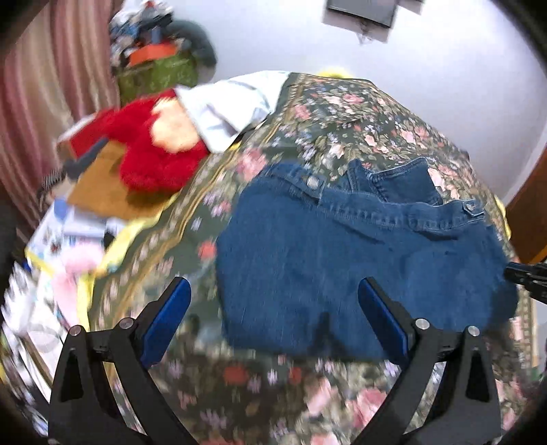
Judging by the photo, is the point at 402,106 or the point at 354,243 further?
the point at 402,106

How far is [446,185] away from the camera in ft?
1.015

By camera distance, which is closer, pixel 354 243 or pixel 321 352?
pixel 321 352

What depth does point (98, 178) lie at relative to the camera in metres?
0.361

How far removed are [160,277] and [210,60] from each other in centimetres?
156.9

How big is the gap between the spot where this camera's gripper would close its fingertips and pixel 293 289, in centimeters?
7.7

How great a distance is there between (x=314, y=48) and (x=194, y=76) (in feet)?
2.855

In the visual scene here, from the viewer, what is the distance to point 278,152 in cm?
32.8

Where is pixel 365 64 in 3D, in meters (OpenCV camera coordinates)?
(0.591, -1.009, 0.986)

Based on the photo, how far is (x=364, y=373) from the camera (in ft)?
0.580

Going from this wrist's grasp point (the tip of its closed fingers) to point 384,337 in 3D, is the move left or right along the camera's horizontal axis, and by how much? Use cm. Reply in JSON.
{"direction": "right", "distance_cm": 4.9}

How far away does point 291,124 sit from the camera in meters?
0.420

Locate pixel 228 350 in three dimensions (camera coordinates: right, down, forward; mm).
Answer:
(-43, 120, 164)

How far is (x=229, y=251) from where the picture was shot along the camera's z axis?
20.1cm

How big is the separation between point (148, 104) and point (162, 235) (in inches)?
13.24

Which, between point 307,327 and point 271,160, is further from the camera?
point 271,160

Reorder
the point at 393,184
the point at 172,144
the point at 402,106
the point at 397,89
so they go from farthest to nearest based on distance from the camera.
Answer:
the point at 397,89 → the point at 402,106 → the point at 172,144 → the point at 393,184

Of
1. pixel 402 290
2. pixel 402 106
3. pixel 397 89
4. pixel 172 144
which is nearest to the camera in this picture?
pixel 402 290

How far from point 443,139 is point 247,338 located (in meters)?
0.796

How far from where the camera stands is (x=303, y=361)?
183 millimetres

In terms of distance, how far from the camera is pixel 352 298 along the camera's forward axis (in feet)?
0.689

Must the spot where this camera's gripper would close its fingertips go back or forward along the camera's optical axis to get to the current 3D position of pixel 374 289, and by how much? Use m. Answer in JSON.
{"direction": "back", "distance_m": 0.039}

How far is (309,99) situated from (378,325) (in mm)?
546

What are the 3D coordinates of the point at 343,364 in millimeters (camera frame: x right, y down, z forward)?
(78, 163, 187)

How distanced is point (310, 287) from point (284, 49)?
4.768 feet

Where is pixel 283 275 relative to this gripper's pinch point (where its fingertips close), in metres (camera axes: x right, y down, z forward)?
(0.009, 0.019, 0.071)

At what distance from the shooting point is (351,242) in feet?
0.815
